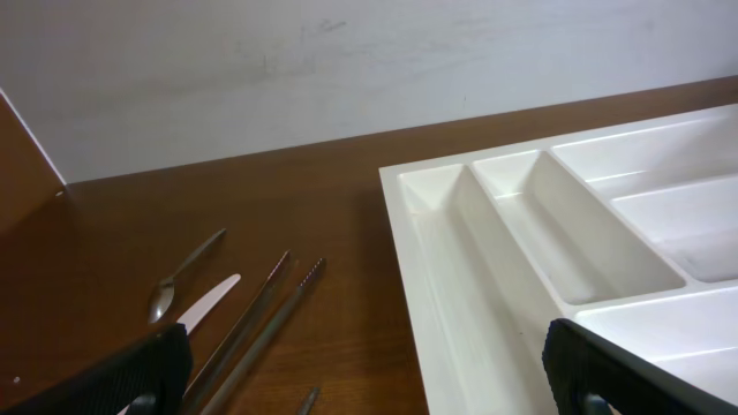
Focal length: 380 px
- the tray at (572, 226) forward separation from fingertips along the gripper's axis (metres): 0.24
- the metal utensil at (163, 295) forward separation from fingertips along the gripper's axis (metres): 0.21
- the metal utensil at (163, 295) lateral displacement from the gripper axis (metres; use signs: + is right): -0.20
